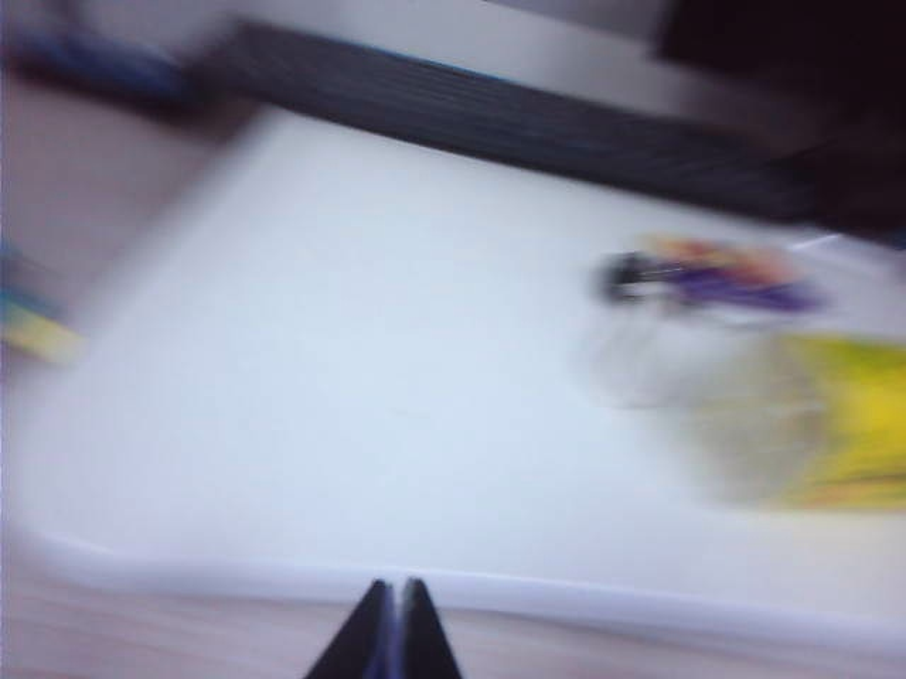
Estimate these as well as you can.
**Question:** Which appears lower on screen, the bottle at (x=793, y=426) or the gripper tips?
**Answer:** the gripper tips

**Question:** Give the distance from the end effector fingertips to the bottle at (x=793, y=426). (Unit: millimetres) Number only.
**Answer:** 174

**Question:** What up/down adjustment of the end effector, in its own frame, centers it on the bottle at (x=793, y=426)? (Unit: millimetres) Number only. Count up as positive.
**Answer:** -53

